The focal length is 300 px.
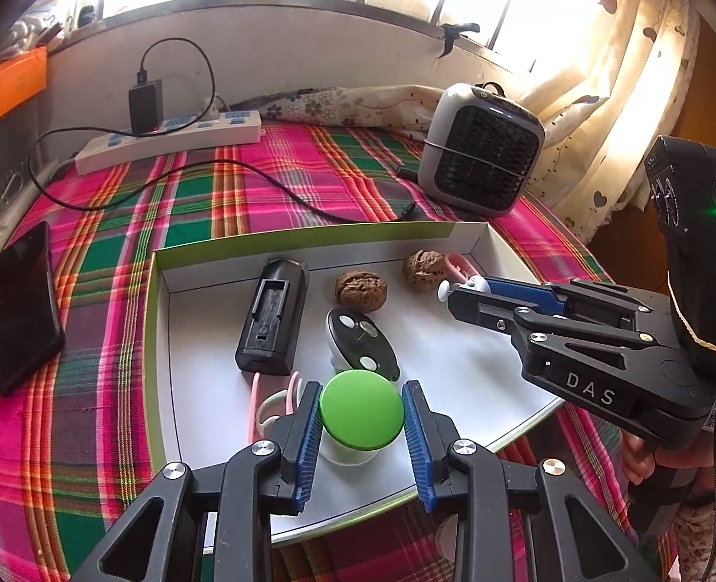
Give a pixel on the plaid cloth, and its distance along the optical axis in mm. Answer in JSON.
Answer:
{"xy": [117, 216], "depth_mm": 196}

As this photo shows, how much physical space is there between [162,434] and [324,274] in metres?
0.135

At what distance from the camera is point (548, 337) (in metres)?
0.099

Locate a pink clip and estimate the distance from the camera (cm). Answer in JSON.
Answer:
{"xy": [460, 267], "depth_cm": 21.4}

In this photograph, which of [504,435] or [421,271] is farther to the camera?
[421,271]

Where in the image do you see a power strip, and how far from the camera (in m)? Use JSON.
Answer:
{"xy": [166, 140], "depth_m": 0.270}

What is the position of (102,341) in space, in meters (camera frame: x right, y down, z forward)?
(-0.150, 0.026, 0.127)

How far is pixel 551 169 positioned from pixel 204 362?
32.02 inches

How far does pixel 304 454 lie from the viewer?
0.246 feet

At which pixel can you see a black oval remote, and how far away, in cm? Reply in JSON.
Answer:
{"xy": [362, 342], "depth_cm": 14.3}

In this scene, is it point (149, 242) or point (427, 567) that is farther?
point (149, 242)

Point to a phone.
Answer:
(22, 308)

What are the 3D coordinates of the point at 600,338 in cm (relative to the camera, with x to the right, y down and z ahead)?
(9.8, 1.7, 9.1)

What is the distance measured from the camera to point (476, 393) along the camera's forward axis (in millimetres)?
159

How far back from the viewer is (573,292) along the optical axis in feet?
0.457

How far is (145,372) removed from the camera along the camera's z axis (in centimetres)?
9.3

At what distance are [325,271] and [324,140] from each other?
10.09 inches

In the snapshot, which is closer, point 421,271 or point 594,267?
point 421,271

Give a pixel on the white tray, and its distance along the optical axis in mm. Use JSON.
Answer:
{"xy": [488, 372], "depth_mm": 171}

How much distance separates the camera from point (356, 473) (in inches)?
4.61

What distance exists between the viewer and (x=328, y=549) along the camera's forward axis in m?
0.092

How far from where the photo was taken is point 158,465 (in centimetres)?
7.4

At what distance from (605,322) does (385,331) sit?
0.131m
